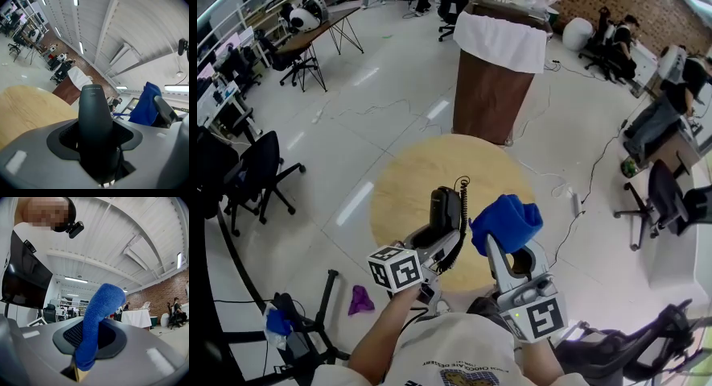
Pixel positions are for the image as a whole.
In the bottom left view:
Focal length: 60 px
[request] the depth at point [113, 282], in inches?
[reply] Point [113, 282] is at a depth of 133.8 in.
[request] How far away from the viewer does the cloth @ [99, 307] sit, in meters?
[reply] The estimated depth of the cloth @ [99, 307] from the camera is 0.080 m.
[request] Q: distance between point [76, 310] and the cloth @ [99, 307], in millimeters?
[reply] The direct distance between point [76, 310] and the cloth @ [99, 307] works out to 4517 mm.
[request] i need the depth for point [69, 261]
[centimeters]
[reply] Point [69, 261] appears at a camera distance of 200.3 cm.
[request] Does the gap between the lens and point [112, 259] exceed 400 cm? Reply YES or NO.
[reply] NO.
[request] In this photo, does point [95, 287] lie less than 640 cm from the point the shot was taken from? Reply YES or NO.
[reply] YES.
